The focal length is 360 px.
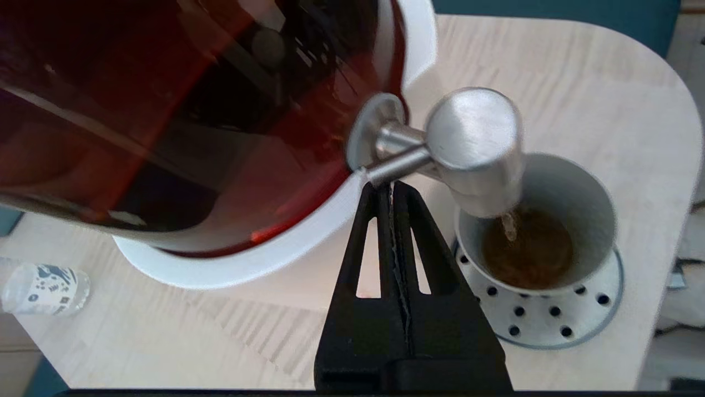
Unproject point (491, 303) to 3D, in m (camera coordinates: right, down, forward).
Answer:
(0.108, 0.082, 0.277)

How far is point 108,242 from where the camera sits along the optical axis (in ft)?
1.876

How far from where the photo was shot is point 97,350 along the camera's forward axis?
500 millimetres

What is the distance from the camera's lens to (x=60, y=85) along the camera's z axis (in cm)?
8.8

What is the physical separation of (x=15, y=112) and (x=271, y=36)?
6.8 cm

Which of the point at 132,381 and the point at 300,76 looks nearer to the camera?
the point at 300,76

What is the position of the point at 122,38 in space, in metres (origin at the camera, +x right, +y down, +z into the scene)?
(-0.056, -0.039, 0.088)

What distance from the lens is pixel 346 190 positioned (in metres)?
0.139

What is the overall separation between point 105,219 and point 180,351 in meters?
0.390

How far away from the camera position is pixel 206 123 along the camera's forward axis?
4.31 inches

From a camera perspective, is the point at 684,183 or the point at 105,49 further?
the point at 684,183

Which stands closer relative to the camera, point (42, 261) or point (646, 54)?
point (646, 54)

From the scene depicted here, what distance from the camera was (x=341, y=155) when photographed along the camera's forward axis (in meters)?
0.140

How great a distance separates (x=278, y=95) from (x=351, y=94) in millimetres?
29

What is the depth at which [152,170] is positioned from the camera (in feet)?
0.369

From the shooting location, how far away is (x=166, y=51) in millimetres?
94

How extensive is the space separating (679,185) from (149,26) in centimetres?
38.2

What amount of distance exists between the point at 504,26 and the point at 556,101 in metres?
0.113

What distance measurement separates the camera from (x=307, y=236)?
0.139 meters

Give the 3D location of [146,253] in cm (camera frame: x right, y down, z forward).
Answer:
(-9.8, 2.6, 17.3)

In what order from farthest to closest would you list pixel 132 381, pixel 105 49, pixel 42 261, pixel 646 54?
pixel 42 261
pixel 132 381
pixel 646 54
pixel 105 49

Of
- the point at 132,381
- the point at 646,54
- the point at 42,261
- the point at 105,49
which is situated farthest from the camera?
the point at 42,261

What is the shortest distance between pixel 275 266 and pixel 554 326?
0.723 feet
